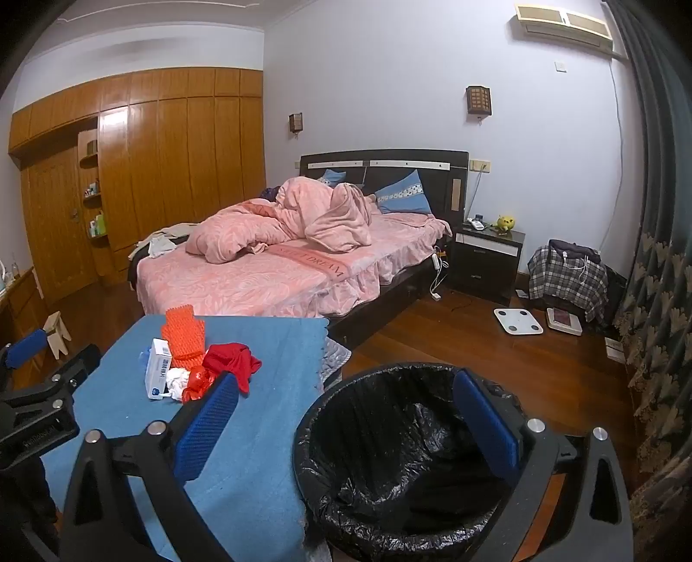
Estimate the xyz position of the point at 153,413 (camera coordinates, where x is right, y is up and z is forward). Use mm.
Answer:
(-354, -217, 356)

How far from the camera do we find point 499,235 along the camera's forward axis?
1.55m

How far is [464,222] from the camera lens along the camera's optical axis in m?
1.86

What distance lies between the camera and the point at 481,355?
1234 millimetres

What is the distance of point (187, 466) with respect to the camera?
64 millimetres

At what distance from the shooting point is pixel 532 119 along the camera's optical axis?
1.28 meters

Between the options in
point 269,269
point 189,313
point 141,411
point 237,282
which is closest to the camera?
point 141,411

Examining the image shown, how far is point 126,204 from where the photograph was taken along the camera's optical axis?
212.4cm

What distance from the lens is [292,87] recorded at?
259.2 centimetres

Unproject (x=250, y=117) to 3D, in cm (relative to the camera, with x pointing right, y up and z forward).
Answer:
(-135.2, 249.7, 294.9)

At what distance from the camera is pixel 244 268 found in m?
1.11

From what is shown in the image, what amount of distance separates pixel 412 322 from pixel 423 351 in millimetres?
265

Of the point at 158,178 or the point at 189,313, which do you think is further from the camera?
the point at 158,178

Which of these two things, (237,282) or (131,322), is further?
(131,322)

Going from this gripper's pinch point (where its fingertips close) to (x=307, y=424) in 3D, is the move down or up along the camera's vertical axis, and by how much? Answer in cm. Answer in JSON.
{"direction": "down", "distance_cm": 15.3}

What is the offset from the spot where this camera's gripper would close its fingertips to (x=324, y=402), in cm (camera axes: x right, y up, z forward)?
(-3.5, -13.3, 26.7)

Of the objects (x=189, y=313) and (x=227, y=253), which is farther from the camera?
(x=227, y=253)

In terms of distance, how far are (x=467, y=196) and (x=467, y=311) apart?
3.164 feet

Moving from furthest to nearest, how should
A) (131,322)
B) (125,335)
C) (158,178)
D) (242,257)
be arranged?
(158,178), (131,322), (242,257), (125,335)

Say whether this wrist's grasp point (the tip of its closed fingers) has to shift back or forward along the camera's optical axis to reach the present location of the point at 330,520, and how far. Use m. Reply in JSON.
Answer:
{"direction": "forward", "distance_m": 0.079}

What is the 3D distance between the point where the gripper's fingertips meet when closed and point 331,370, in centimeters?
57.6

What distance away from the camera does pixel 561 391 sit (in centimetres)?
91.4

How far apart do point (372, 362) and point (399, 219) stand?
109.7cm

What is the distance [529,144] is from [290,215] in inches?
70.97

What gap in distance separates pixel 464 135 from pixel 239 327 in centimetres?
211.4

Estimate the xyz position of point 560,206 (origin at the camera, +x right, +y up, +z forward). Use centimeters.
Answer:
(157.4, 65.0, 139.6)

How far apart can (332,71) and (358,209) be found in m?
2.21
